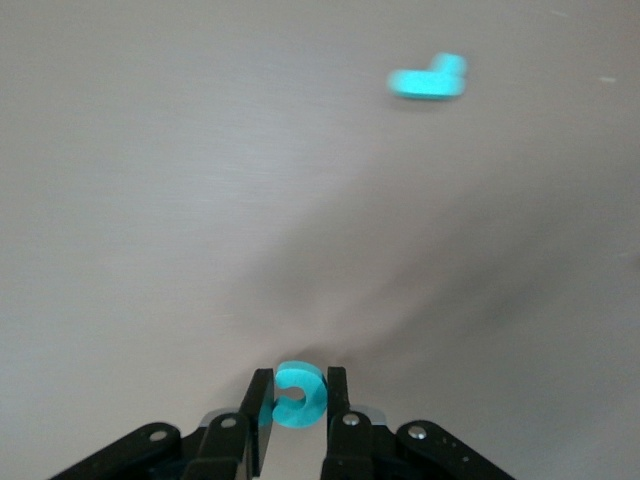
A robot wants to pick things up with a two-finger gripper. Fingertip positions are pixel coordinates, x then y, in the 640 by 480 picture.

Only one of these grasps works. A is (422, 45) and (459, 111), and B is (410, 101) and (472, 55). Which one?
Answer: A

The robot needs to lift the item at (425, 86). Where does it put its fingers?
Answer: [[411, 42], [446, 125]]

